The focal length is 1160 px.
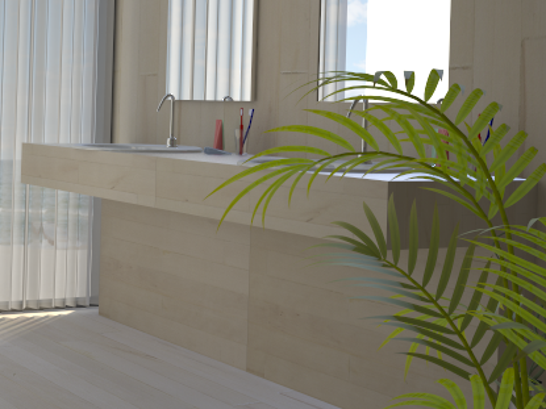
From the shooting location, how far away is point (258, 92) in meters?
4.42

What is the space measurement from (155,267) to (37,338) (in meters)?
0.56

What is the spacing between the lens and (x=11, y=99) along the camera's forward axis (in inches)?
198

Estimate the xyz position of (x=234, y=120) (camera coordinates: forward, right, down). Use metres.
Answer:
(4.56, -0.15, -0.33)

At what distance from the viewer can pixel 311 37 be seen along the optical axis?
163 inches

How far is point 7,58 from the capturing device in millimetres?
5021

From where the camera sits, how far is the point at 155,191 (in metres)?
4.00

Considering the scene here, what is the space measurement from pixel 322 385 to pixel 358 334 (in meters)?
0.26

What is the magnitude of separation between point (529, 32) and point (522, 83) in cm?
14

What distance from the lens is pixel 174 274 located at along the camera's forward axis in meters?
4.70

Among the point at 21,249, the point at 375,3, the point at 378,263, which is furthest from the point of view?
the point at 21,249

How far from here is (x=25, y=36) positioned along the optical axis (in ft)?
16.5

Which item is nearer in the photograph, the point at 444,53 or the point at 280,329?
the point at 444,53

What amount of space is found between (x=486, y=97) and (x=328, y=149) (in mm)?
761

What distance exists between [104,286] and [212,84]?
1140 mm

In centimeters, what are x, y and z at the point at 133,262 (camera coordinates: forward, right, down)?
(499, -60, 25)

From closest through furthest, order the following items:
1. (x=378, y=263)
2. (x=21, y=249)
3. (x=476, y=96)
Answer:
(x=476, y=96) → (x=378, y=263) → (x=21, y=249)

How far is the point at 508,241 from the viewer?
1.52 meters

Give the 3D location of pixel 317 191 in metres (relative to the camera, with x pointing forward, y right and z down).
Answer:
(3.25, 0.12, -0.04)

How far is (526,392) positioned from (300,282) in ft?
7.58

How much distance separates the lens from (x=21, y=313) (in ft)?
17.1

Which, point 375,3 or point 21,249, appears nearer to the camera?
point 375,3
